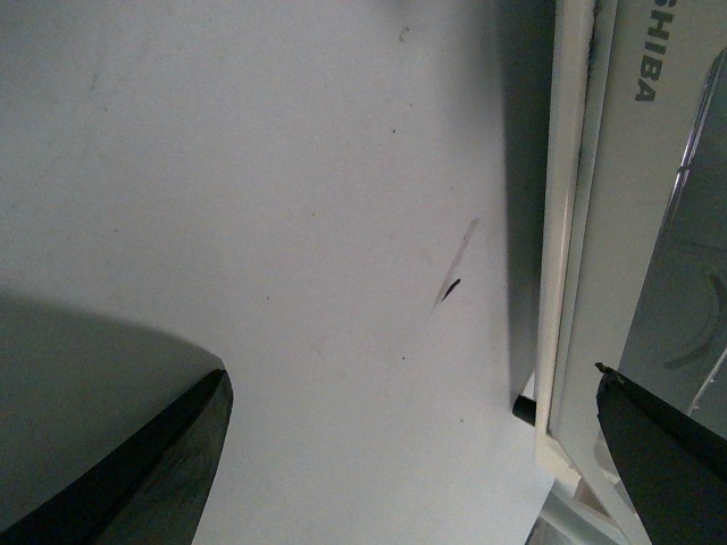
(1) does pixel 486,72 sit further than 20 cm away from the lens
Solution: No.
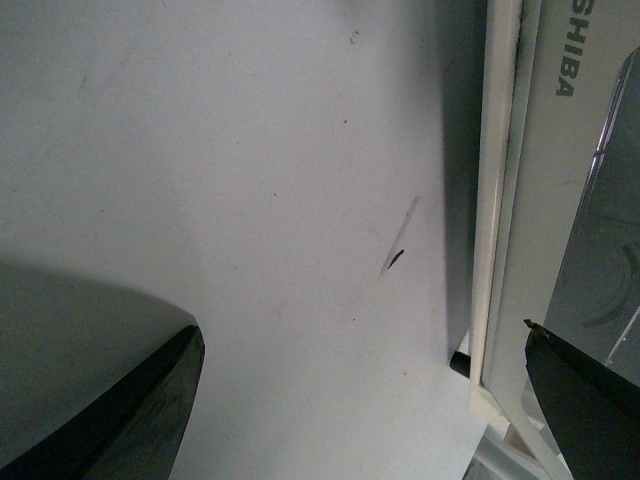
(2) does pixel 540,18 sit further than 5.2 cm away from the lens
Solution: Yes.
